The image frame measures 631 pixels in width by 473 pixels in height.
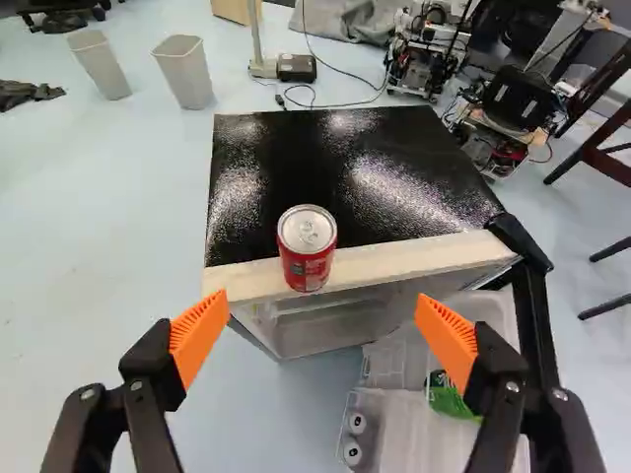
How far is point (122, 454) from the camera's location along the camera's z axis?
77.2cm

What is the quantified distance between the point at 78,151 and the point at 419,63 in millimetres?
2587

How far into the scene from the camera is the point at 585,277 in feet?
4.180

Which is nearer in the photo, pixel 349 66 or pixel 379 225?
pixel 379 225

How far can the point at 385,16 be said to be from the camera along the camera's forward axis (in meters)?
2.400

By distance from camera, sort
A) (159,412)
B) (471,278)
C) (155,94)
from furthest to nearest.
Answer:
1. (155,94)
2. (471,278)
3. (159,412)

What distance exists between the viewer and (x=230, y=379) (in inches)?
36.20

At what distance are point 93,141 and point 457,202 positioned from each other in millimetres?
2260

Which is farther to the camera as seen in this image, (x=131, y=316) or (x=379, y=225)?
(x=131, y=316)

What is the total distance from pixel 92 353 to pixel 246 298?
3.662ft

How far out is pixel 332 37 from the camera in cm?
267.3

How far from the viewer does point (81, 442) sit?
0.080 metres

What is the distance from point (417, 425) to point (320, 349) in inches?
22.61

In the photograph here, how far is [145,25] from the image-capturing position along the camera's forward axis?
105.02 inches

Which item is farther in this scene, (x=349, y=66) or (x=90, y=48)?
(x=349, y=66)

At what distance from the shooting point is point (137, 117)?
5.717 feet

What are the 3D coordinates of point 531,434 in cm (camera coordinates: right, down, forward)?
(9.3, 8.5, 10.2)

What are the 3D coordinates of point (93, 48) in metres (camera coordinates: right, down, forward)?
(-1.586, -1.345, 1.532)

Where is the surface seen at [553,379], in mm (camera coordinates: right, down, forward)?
(264, 156, 265)

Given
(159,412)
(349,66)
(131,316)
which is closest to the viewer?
(159,412)

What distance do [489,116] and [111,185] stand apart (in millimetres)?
2237

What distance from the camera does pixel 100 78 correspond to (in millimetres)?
1687

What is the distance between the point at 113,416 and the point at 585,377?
1628mm
